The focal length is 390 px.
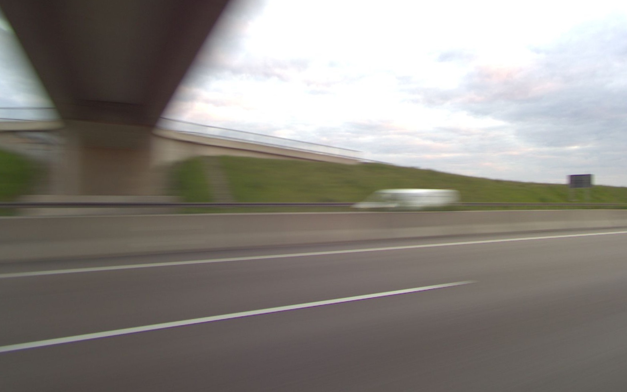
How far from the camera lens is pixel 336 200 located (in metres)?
35.8

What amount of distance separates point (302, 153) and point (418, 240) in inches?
1239

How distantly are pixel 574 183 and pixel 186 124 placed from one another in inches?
2049

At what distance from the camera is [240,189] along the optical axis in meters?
33.5

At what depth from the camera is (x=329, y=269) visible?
24.4 feet

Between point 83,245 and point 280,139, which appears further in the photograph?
point 280,139

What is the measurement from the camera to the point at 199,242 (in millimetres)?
9296

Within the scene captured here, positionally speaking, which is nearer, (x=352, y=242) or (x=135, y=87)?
(x=352, y=242)

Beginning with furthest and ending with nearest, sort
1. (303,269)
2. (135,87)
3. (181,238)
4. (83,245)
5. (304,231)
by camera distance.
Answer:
(135,87) → (304,231) → (181,238) → (83,245) → (303,269)

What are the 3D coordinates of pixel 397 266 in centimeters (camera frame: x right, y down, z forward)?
(167, 135, 776)

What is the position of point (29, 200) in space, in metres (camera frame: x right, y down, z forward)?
(-17.77, 0.23, 26.24)

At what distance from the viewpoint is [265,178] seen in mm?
36073

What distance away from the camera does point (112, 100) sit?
22.3m

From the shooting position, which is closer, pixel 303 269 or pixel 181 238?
pixel 303 269

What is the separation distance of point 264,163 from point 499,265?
32045 millimetres

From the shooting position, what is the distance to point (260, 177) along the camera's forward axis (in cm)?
3612

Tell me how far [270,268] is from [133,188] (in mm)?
25150

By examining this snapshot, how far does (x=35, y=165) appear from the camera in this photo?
2967 cm

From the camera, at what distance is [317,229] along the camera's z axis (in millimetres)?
10761

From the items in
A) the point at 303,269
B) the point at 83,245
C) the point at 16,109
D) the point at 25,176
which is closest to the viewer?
the point at 303,269

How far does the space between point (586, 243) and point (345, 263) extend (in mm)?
8522

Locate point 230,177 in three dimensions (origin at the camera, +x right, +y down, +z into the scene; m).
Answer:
(-7.08, -1.56, 34.61)

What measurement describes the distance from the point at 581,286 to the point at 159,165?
29.4 m
